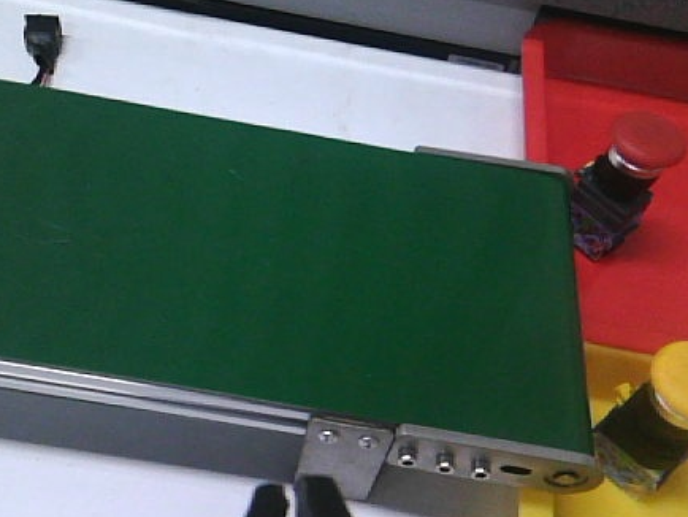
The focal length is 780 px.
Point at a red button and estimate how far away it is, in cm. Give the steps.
Position in the image: (649, 140)
Opposite edges: (612, 140), (685, 140)
Size in pixels = 685 - 612 = 73 px
True size ≈ 3.6 cm
Depth = focal length * true size / size in pixels = 780 * 3.6 / 73 = 38.5 cm
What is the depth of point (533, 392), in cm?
30.8
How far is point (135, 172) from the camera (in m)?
0.352
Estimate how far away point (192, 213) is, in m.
0.342
